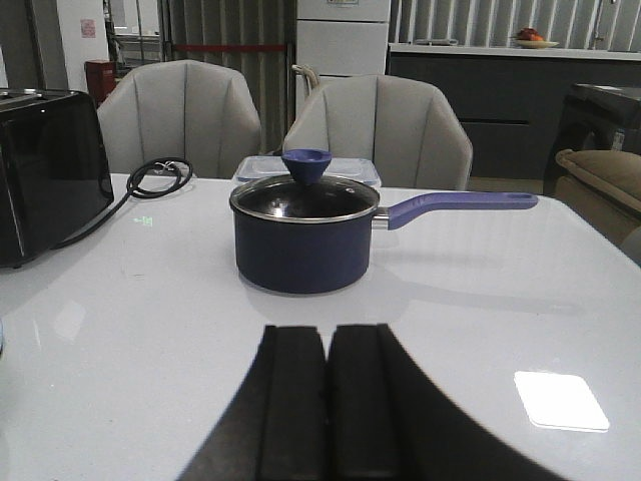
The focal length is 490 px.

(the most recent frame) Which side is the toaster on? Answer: Left
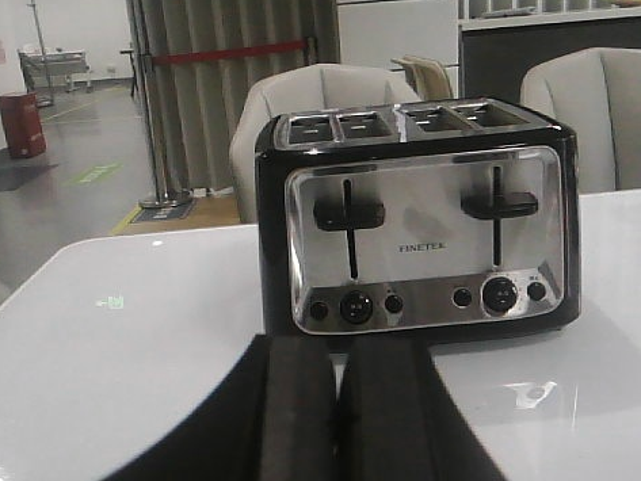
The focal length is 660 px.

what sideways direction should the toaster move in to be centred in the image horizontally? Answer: Left
